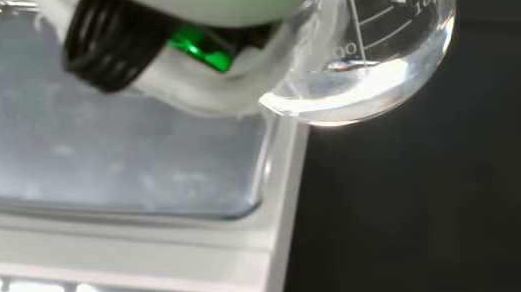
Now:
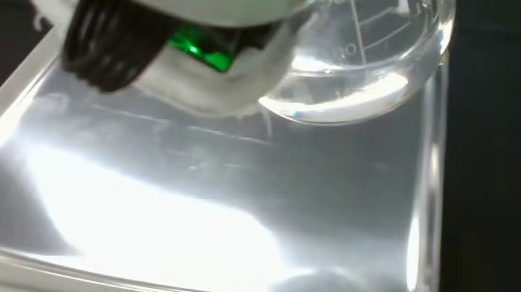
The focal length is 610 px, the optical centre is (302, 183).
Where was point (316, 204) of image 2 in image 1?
[181, 141]
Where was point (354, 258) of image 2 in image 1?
[209, 178]
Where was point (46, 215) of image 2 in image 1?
out of view
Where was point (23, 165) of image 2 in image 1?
out of view
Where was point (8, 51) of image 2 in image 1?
out of view
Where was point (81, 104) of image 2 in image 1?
out of view
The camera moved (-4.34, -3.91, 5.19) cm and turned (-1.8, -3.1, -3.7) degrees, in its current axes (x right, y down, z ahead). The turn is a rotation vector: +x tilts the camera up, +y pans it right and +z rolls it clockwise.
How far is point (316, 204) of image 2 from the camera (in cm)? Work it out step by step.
In image 1: (181, 141)
Lens distortion: small
Without the rotation = (181, 141) rotated by (1.8, 3.1, 3.7) degrees = (218, 116)
Parallax in x = 218 - 316 = -98 px
Pixels from centre = 218 - 302 = -84 px
Depth = (focal length * move right - pixels from centre * move ahead) / parallax = (610 * (-4.34) - (-84) * 5.19) / (-98) = (-2647.4 - (-435.96)) / (-98) = -2211.44 / (-98) = 22.6 cm
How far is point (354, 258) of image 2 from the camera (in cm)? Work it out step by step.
In image 1: (209, 178)
Lens distortion: small
Without the rotation = (209, 178) rotated by (1.8, 3.1, 3.7) degrees = (244, 154)
Parallax in x = 244 - 354 = -110 px
Pixels from centre = 244 - 302 = -58 px
Depth = (focal length * move right - pixels from centre * move ahead) / parallax = (610 * (-4.34) - (-58) * 5.19) / (-110) = (-2647.4 - (-301.02)) / (-110) = -2346.38 / (-110) = 21.3 cm
